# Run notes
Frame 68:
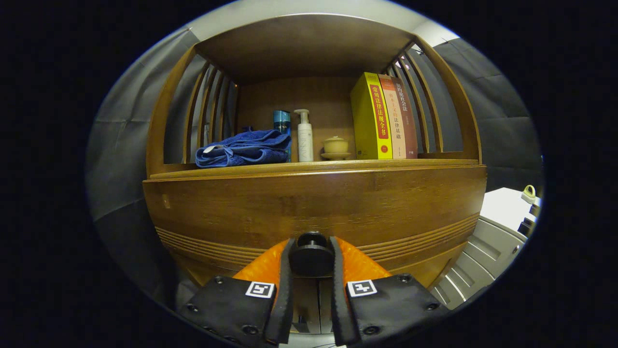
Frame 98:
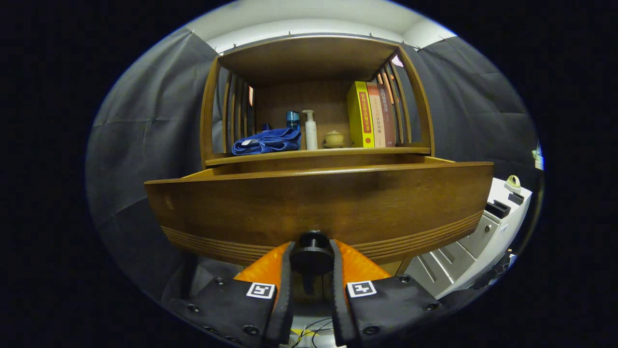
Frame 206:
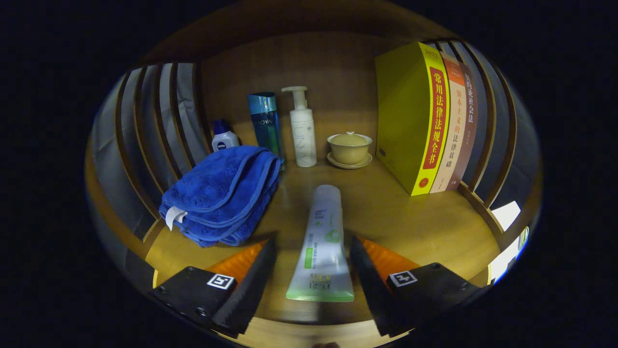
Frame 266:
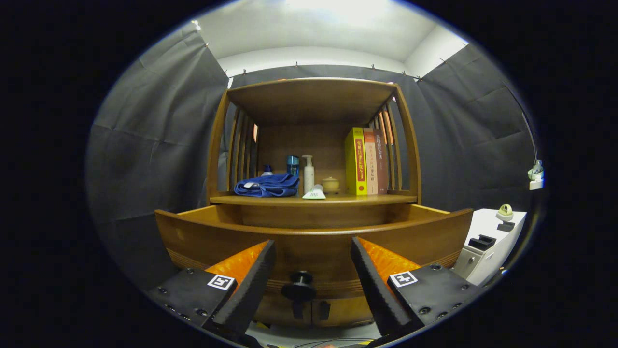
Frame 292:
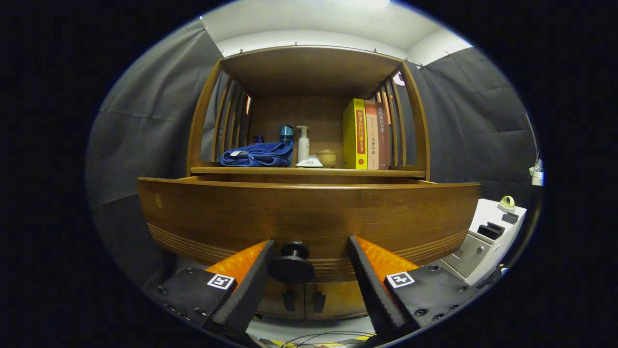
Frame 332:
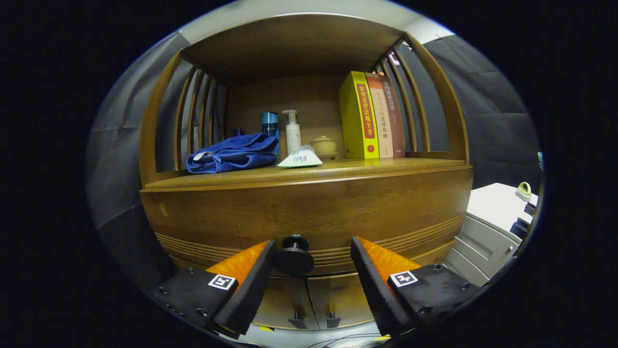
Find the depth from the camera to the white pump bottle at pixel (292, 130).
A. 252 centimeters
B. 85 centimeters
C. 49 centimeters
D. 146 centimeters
C
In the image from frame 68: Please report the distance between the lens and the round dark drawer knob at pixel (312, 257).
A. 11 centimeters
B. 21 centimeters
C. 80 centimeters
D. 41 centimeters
A
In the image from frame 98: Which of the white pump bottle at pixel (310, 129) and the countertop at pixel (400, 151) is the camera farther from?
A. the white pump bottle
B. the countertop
A
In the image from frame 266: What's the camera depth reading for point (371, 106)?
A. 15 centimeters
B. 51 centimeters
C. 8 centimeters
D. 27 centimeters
B
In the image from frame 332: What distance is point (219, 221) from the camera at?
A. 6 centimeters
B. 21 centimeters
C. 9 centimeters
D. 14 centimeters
D
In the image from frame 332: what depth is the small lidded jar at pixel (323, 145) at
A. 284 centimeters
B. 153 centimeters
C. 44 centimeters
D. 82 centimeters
C
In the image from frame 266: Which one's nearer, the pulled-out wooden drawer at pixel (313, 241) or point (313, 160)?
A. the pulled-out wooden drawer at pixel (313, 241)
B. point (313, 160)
A
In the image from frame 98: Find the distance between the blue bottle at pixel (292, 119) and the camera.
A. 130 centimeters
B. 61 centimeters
B
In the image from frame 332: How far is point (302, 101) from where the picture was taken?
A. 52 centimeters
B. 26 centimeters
A
